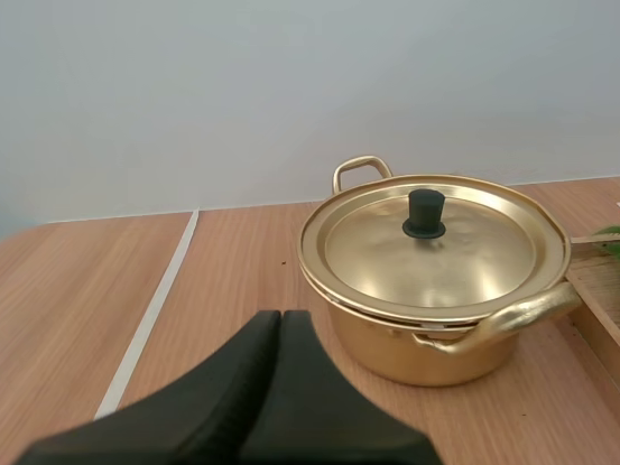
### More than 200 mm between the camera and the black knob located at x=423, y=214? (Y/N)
Y

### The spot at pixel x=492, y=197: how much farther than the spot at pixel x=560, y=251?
59 mm

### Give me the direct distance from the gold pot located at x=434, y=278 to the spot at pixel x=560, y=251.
80 mm

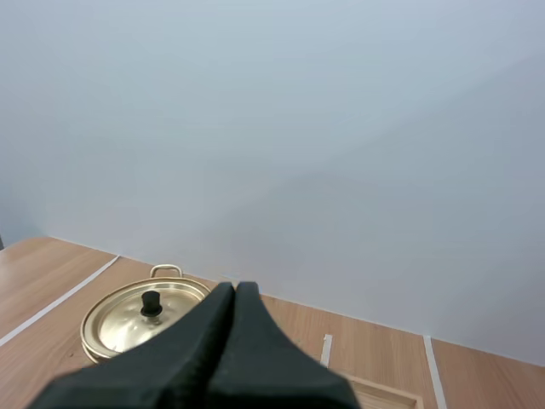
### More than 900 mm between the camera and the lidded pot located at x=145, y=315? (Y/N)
N

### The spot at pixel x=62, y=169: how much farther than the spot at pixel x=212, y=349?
574 mm

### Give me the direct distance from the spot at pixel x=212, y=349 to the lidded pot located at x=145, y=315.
398 mm

